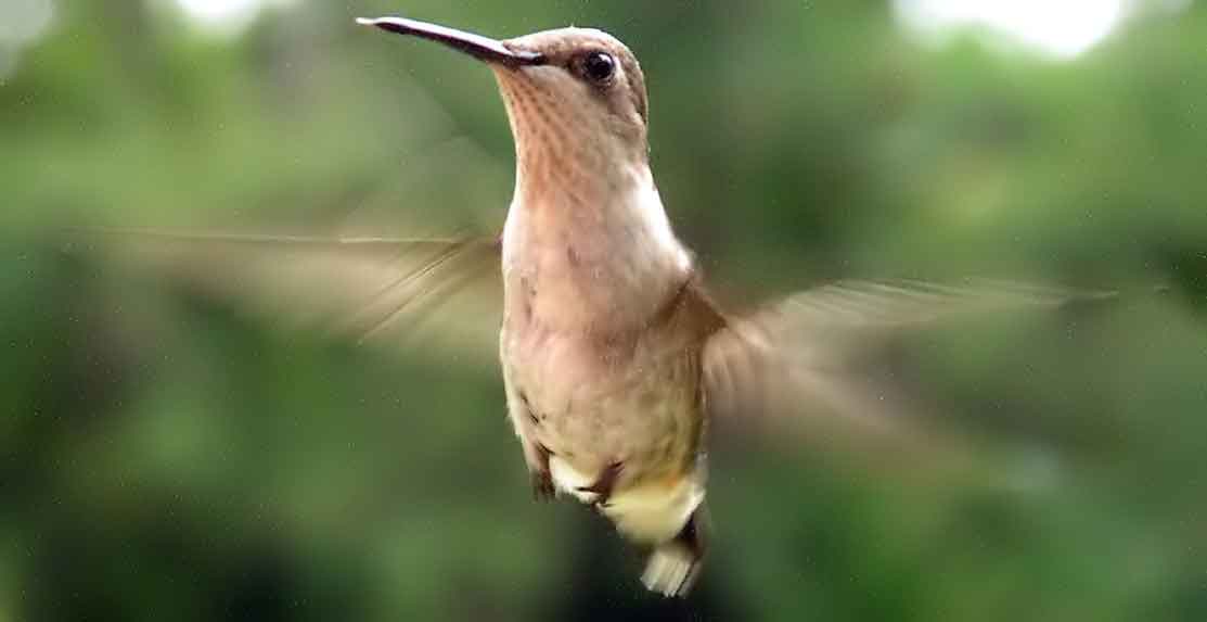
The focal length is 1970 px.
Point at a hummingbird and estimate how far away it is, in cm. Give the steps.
Pixel: (604, 307)
Edge pixels: (140, 235), (929, 445)
Apparent size = sqrt((929 - 140)**2 + (445 - 235)**2) = 816 px
Physical size ~ 7.2 cm
Distance from the camera = focal length * physical size / apparent size = 1970 * 7.2 / 816 = 17.4 cm
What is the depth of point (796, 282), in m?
0.152
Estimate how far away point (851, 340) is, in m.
0.157
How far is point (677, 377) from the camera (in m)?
0.182
